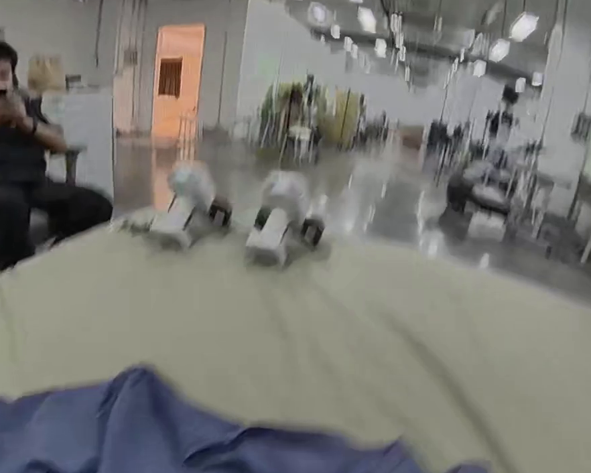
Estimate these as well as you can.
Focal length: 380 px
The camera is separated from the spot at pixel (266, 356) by 0.477 metres.
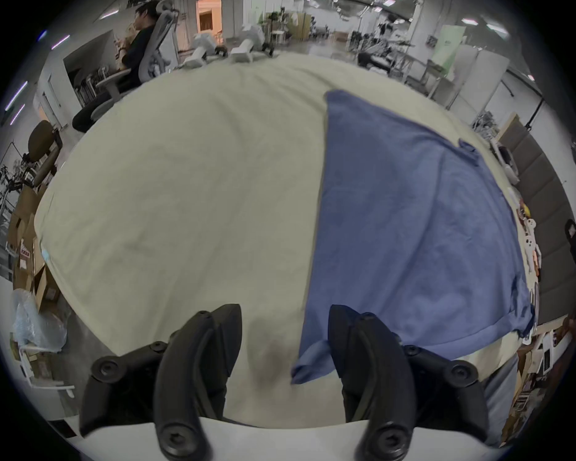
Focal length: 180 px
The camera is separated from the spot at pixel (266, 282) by 0.135 metres.
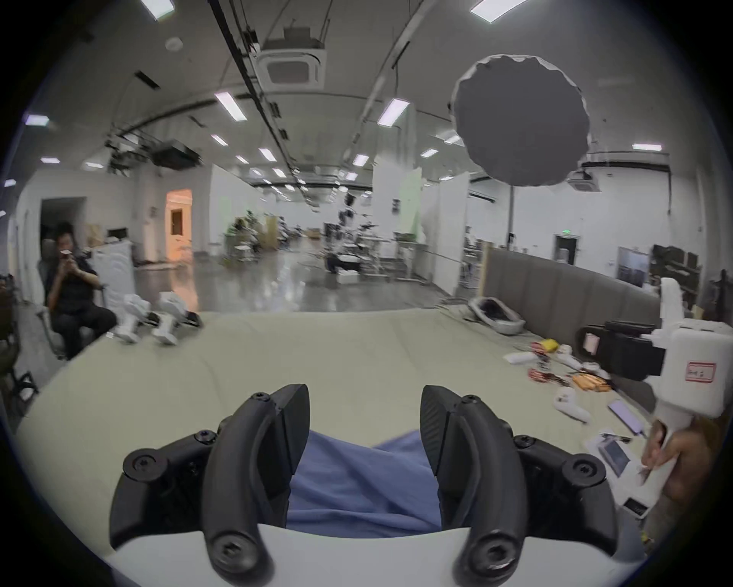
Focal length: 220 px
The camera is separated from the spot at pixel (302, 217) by 6.679 metres.
